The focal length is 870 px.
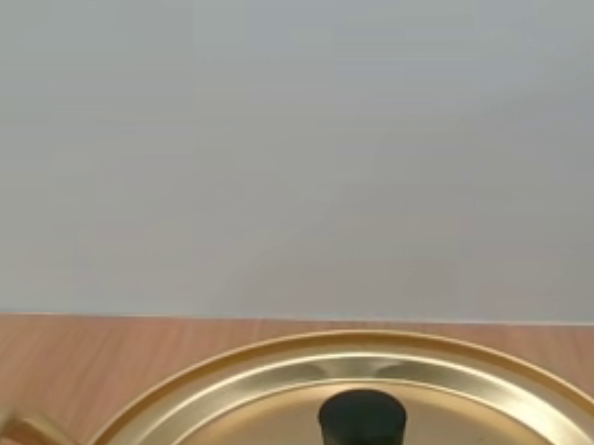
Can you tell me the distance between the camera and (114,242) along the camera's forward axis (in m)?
0.44

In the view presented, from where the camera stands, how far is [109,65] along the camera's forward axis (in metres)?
0.40

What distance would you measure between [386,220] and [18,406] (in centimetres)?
19.1

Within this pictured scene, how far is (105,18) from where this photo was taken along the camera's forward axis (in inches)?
15.45

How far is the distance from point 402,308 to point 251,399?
6.86 inches

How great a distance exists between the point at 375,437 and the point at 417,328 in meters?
0.23

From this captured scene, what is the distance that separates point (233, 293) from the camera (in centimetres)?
44.9

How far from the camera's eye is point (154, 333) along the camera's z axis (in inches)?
17.31

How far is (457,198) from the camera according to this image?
41.4 cm

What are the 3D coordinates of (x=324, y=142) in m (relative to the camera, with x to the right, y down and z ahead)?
(0.013, -0.037, 0.408)

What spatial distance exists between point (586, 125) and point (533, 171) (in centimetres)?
3.2

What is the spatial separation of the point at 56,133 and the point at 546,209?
23.7 centimetres

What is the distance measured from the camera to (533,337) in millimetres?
421

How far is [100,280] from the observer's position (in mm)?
454

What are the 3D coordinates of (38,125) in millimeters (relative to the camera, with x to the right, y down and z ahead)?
(-121, -45, 418)

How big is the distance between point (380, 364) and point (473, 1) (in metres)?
0.17

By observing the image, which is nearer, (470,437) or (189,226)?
(470,437)

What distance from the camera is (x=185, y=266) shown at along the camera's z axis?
44.5 centimetres

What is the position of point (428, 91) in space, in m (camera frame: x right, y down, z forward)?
(0.060, -0.059, 0.393)

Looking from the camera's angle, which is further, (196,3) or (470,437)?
(196,3)
